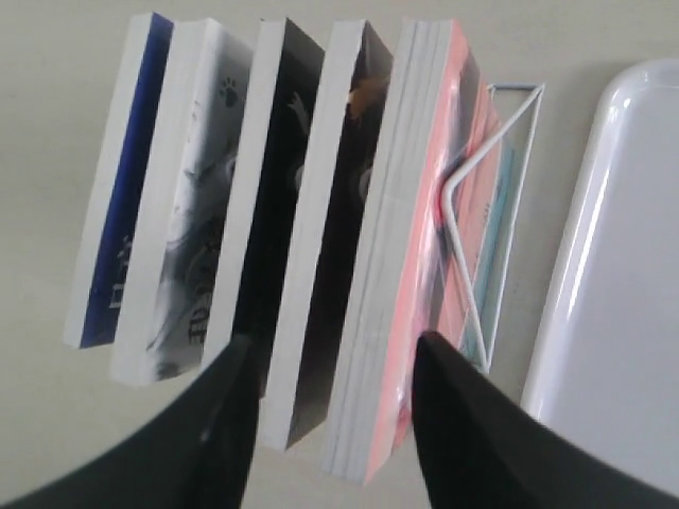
3D distance between the spot at pixel (30, 363) and the blue book at (116, 200): 423 mm
3D distance between the spot at pixel (40, 299) and the spot at pixel (517, 459): 582 mm
3D distance between the spot at pixel (633, 121) and the spot at pixel (151, 42): 273 mm
3D distance between the spot at pixel (36, 191) and the spot at pixel (321, 362): 499 mm
